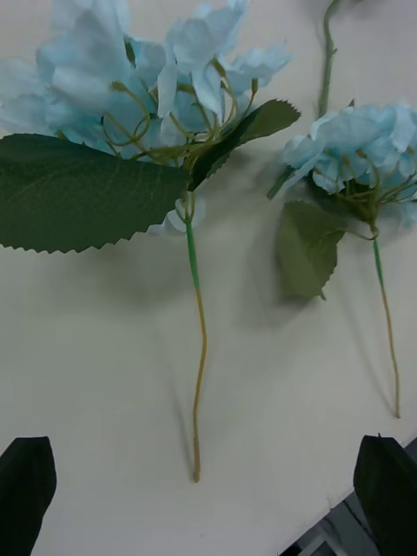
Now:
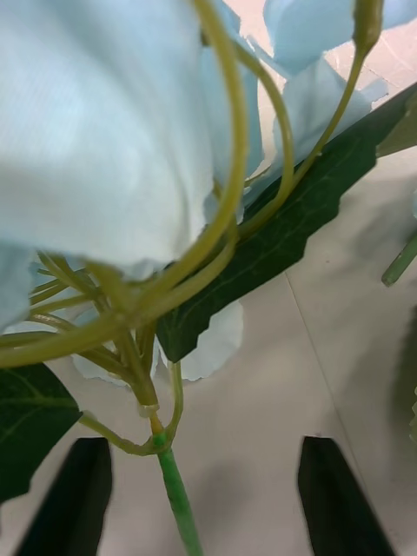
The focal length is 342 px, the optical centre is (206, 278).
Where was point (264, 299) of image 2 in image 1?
[215, 198]
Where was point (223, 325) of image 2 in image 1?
[197, 208]
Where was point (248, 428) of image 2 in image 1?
[208, 260]
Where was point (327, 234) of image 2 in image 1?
[242, 172]
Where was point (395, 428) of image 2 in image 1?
[274, 268]
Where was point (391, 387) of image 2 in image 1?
[272, 248]
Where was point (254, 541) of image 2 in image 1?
[211, 318]
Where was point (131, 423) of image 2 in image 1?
[154, 252]
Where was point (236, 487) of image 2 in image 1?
[202, 289]
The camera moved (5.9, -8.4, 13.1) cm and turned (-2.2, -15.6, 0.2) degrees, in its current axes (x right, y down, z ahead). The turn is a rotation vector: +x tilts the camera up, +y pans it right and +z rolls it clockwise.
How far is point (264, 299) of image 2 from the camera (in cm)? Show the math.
Match in image 1: (215, 198)
Lens distortion: small
Corrected for the turn = (215, 198) rotated by (2.2, 15.6, -0.2) degrees = (312, 180)
Shift in y = 180 - 299 = -119 px
Pixels from centre = 180 - 278 = -98 px
Depth = (focal length * move down - pixels from centre * move ahead) / shift = (342 * (-8.4) - (-98) * 13.1) / (-119) = (-2872.8 - (-1283.8)) / (-119) = -1589 / (-119) = 13.4 cm
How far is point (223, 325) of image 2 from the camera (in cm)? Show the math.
Match in image 1: (197, 208)
Lens distortion: small
Corrected for the turn = (197, 208) rotated by (2.2, 15.6, -0.2) degrees = (292, 192)
Shift in y = 192 - 325 = -133 px
Pixels from centre = 192 - 278 = -86 px
Depth = (focal length * move down - pixels from centre * move ahead) / shift = (342 * (-8.4) - (-86) * 13.1) / (-133) = (-2872.8 - (-1126.6)) / (-133) = -1746.2 / (-133) = 13.1 cm
